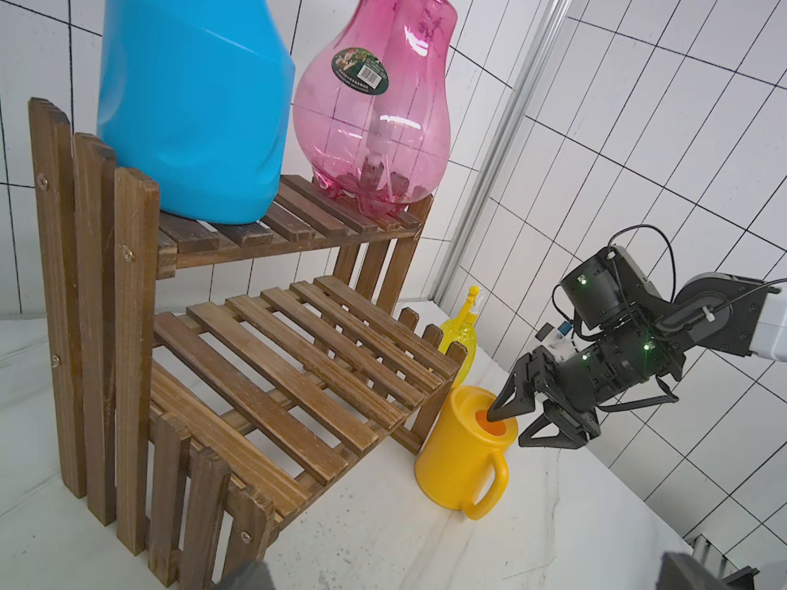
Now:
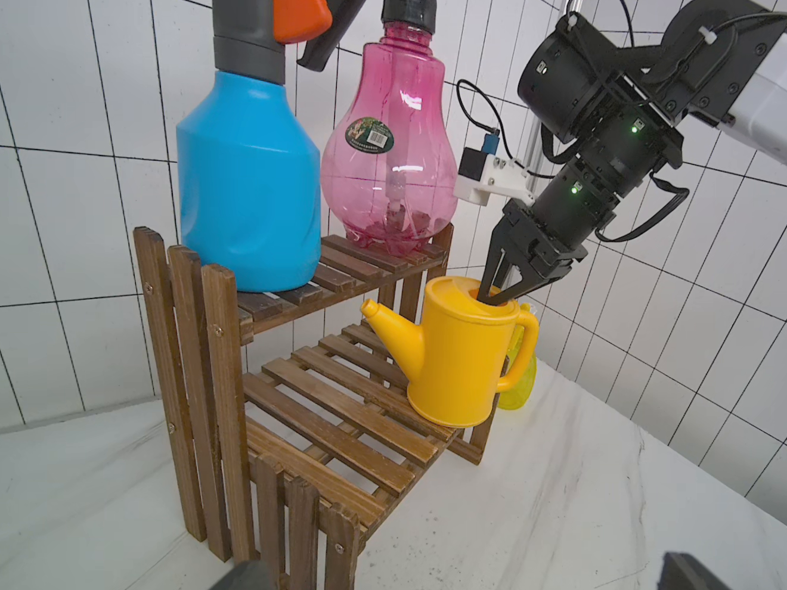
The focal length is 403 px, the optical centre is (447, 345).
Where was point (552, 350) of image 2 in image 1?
[491, 339]
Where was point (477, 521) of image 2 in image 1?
[395, 504]
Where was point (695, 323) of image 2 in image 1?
hidden
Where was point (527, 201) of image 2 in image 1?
moved
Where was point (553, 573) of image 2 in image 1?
[464, 563]
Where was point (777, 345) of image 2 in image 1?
[693, 370]
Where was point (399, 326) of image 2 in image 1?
moved
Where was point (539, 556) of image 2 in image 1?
[452, 545]
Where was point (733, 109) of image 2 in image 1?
moved
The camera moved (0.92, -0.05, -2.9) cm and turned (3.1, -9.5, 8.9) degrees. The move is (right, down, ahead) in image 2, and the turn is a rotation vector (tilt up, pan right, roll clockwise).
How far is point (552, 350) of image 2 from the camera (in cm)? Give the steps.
Match in image 1: (491, 339)
Lens distortion: small
Without the rotation = (491, 339) rotated by (-3.1, 9.5, -8.9) degrees = (560, 349)
Parallax in x = 560 - 552 = 8 px, too small to triangulate
Depth by eye ≈ 91.3 cm
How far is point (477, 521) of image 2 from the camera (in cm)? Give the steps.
Match in image 1: (395, 504)
Lens distortion: small, but non-square pixels can throw off triangulation
Depth by eye ≈ 49.1 cm
